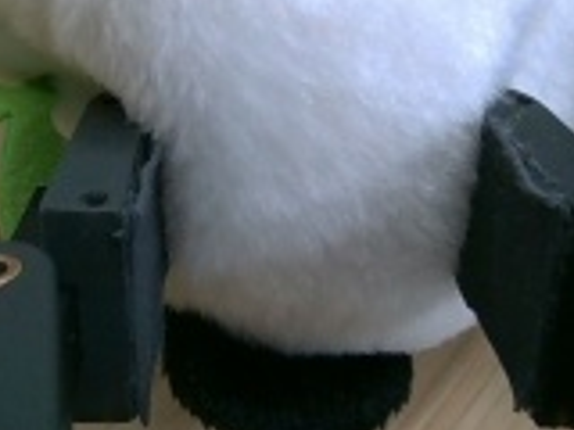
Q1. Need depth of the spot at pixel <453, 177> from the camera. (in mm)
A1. About 90 millimeters from the camera.

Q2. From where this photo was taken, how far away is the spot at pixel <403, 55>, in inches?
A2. Close to 3.3 inches.

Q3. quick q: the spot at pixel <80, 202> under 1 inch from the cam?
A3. nope

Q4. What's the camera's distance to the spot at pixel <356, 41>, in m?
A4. The depth is 0.082 meters.

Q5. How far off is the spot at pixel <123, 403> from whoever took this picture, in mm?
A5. Somewhere near 81 millimeters.

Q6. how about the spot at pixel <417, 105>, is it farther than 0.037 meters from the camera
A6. yep

